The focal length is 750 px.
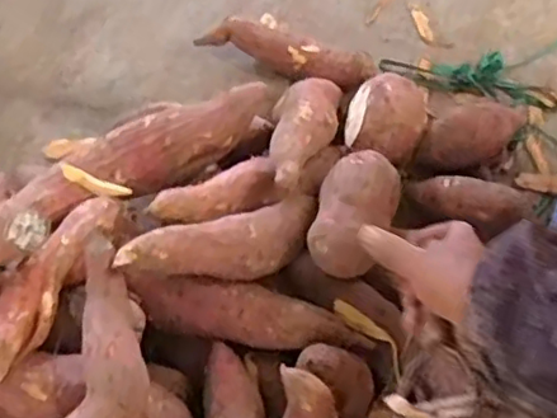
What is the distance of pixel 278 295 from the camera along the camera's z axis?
632mm

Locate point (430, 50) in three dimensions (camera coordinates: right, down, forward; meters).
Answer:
(0.176, -0.183, 0.855)

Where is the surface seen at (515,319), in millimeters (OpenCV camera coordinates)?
(140, 65, 444)

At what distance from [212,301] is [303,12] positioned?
1.372 ft

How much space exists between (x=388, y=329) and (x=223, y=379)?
0.143m

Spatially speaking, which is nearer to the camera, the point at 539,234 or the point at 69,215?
the point at 539,234

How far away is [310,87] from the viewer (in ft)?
2.478

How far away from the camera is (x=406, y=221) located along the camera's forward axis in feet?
2.390

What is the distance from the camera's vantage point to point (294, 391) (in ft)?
1.791

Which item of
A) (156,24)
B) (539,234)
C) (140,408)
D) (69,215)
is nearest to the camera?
(539,234)

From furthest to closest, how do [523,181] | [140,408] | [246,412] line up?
[523,181] → [246,412] → [140,408]

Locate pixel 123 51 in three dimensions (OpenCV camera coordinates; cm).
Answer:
(-18.2, -18.6, 88.3)

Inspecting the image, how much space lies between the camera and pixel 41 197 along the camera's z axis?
658mm

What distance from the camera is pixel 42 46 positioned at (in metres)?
0.895

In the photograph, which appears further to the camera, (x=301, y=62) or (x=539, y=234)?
(x=301, y=62)

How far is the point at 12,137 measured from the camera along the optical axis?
0.839m

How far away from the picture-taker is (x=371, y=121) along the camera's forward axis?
0.712 meters

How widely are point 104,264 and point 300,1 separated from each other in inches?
18.72

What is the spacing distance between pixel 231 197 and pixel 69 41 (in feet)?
1.240

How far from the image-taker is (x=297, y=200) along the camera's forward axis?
0.663 metres

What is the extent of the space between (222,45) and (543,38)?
377mm

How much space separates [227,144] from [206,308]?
161mm

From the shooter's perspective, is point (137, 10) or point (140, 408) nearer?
point (140, 408)
